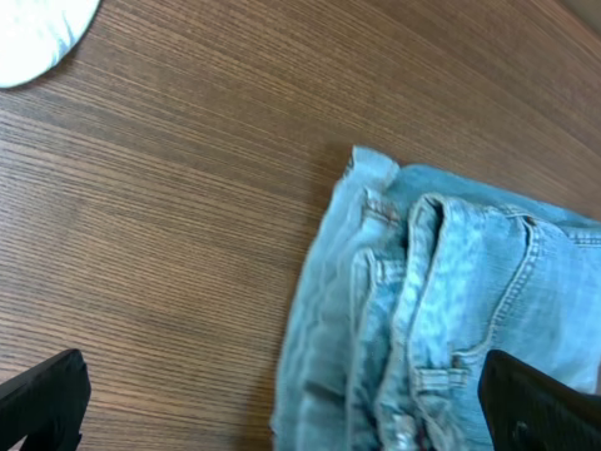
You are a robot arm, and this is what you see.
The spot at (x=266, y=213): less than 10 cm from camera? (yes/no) no
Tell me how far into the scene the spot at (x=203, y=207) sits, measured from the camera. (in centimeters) 22.8 cm
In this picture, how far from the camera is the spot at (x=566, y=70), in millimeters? 352 mm
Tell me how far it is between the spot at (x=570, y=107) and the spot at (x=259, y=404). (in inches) 13.8 in
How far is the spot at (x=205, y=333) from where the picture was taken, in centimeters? 23.0 cm
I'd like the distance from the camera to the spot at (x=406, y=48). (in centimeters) 28.3 cm
